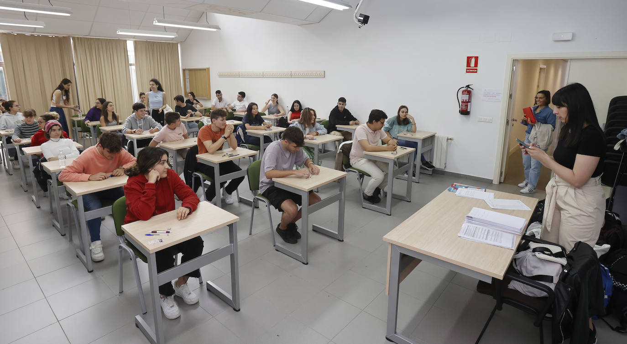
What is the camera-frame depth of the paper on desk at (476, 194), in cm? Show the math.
Edge pixels: (456, 191), (493, 197)
Physical size parallel to the image plane ≈ 31.6 cm
Apparent size = √((493 − 456)² + (197 − 191)²) = 37 px
Focal length ≈ 350 px
Depth = focal length × physical size / apparent size = 350 × 31.6 / 37 = 298.9 cm
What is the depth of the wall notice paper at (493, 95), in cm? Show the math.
Edge pixels: (481, 94), (502, 96)
Physical size parallel to the image plane ≈ 33.0 cm
Apparent size = √((502 − 481)² + (96 − 94)²) = 21 px
Depth = focal length × physical size / apparent size = 350 × 33.0 / 21 = 550.0 cm
